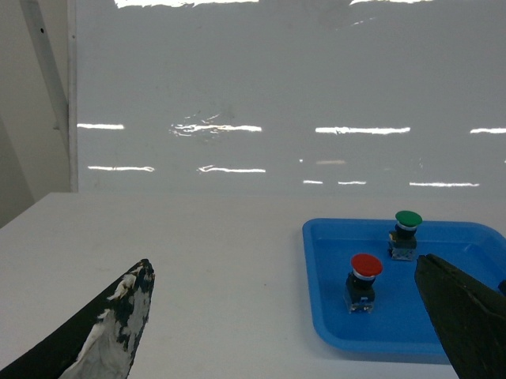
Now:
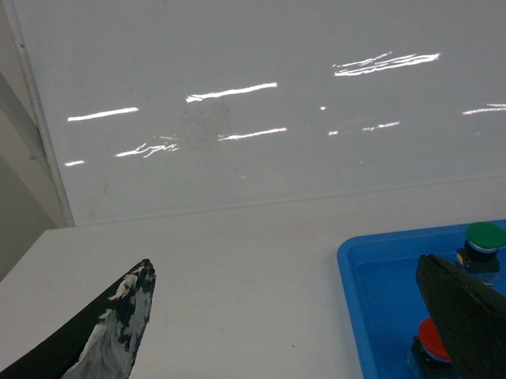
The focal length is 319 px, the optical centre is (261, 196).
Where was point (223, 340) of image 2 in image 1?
[208, 277]
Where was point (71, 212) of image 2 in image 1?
[78, 179]
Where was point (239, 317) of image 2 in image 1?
[222, 265]
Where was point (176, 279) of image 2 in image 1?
[171, 237]
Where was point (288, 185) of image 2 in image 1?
[270, 184]
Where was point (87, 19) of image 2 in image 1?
[133, 27]
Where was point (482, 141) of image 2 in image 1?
[420, 172]
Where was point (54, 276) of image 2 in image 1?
[59, 225]
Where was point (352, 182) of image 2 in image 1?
[321, 189]
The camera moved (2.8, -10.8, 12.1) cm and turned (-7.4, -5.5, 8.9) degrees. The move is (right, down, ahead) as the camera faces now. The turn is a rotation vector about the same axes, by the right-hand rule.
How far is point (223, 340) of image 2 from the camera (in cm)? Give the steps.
In image 1: (208, 277)
Lens distortion: small
Without the rotation = (208, 277) rotated by (7.4, 5.5, -8.9) degrees = (249, 238)
Shift in y = 238 − 340 = -102 px
Pixels from centre = 238 − 196 = 42 px
Depth = (focal length × move down − pixels from centre × move ahead) / shift = (319 × (-10.8) − 42 × 12.1) / (-102) = (-3445.2 − 508.2) / (-102) = -3953.4 / (-102) = 38.8 cm
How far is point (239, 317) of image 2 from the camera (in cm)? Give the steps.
In image 1: (222, 265)
Lens distortion: small
Without the rotation = (222, 265) rotated by (7.4, 5.5, -8.9) degrees = (261, 225)
Shift in y = 225 − 317 = -92 px
Pixels from centre = 225 − 196 = 29 px
Depth = (focal length × move down − pixels from centre × move ahead) / shift = (319 × (-10.8) − 29 × 12.1) / (-92) = (-3445.2 − 350.9) / (-92) = -3796.1 / (-92) = 41.3 cm
